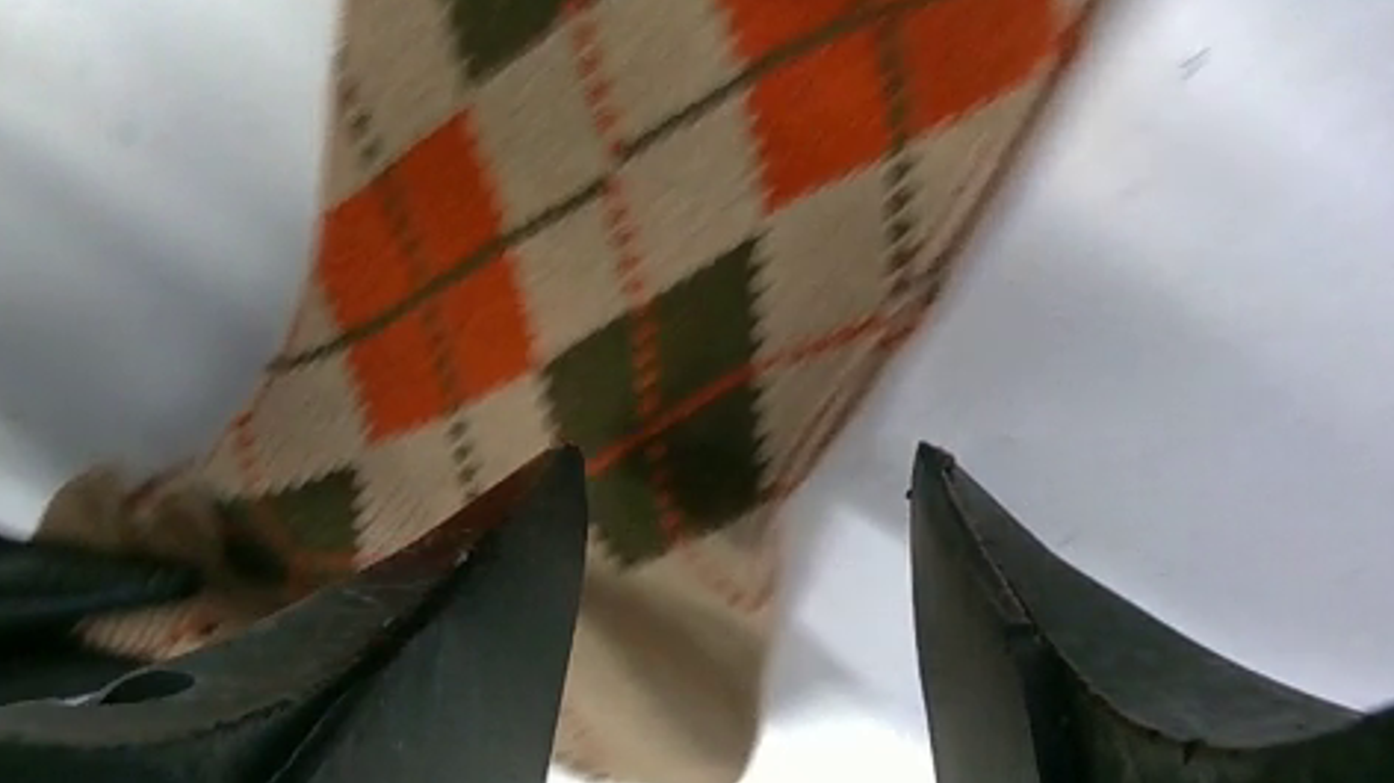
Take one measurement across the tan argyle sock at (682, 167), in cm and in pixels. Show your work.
Real size ≈ 7.8 cm
Edges: (342, 33), (943, 271)
Apparent size = √((943 - 342)² + (271 - 33)²) = 646 px
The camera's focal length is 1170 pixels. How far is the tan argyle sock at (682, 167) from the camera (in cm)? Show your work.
Distance from the camera = focal length × real size / apparent size = 1170 × 7.8 / 646 = 14.1 cm
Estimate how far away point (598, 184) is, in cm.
14.2
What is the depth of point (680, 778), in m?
0.201
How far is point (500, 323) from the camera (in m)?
0.157
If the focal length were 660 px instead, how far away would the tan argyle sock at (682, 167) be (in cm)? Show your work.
Distance from the camera = focal length × real size / apparent size = 660 × 7.8 / 646 = 8.0 cm
